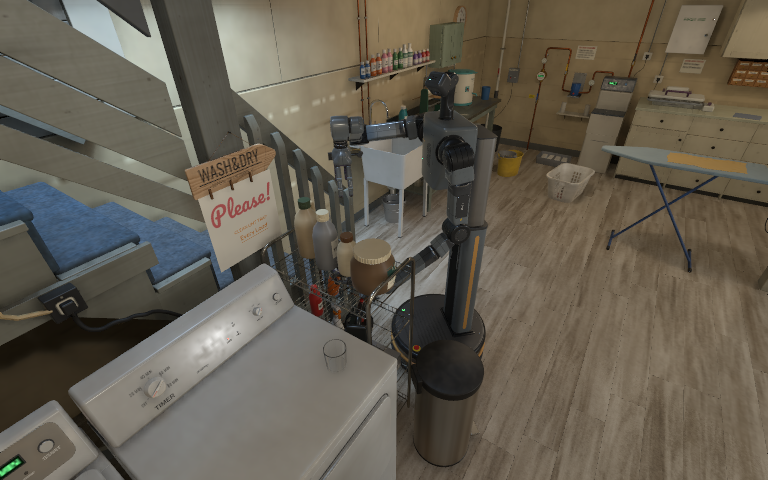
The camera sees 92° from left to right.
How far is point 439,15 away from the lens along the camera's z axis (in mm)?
4176

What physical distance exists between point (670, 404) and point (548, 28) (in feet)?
15.328

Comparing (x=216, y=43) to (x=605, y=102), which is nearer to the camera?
(x=216, y=43)

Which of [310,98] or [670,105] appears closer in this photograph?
[310,98]

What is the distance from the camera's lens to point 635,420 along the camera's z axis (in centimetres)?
209.6

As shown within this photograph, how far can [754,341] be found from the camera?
2554 millimetres

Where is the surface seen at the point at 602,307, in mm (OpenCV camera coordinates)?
(1663, 514, 2850)

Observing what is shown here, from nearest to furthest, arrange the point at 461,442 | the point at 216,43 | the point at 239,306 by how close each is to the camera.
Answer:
the point at 216,43
the point at 239,306
the point at 461,442

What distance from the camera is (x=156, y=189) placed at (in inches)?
49.70

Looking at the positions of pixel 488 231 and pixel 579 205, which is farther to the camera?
pixel 579 205

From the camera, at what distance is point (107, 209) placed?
1885 millimetres

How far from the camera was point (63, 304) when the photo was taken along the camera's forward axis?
1.079 meters

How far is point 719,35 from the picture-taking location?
4.087 meters

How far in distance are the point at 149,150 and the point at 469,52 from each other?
192.00 inches

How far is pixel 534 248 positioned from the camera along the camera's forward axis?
352.1 centimetres

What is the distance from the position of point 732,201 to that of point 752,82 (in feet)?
4.172

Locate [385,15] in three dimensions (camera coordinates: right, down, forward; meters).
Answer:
(0.014, -2.041, 3.403)

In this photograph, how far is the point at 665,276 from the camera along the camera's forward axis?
314.9 centimetres

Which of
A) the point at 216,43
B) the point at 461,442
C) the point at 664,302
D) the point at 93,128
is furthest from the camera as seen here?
the point at 664,302

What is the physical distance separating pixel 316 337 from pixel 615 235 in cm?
330.2

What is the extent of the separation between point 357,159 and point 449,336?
6.798ft

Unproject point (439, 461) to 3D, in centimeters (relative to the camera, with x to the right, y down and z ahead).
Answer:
(27.9, 111.2, 187.9)

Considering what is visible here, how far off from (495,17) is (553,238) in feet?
11.336
